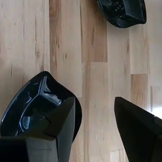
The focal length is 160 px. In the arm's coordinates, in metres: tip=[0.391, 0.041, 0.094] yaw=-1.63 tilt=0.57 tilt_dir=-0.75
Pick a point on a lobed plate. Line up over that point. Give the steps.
Lobed plate: at (33, 109)
Where the gripper would land: (60, 95)
Error right in the picture ≈ -0.034 m
Error up in the picture ≈ -0.016 m
Picture right, in the arm's axes = (cos(yaw), sin(yaw)) = (cos(-1.63), sin(-1.63)) = (-0.059, -0.998)
Picture up, in the arm's axes = (-sin(yaw), cos(yaw)) = (0.998, -0.059)
Move = error right × picture right + error up × picture up = -0.034 × (-0.059, -0.998) + (-0.016) × (0.998, -0.059) = (-0.014, 0.035) m
New position = tip + move = (0.391, 0.041) + (-0.014, 0.035) = (0.377, 0.076) m
Distance to move = √((-0.014)² + 0.035²) = 0.038 m
Lined up to begin with (within 0.02 m)? 0.038 ≥ 0.02, so no
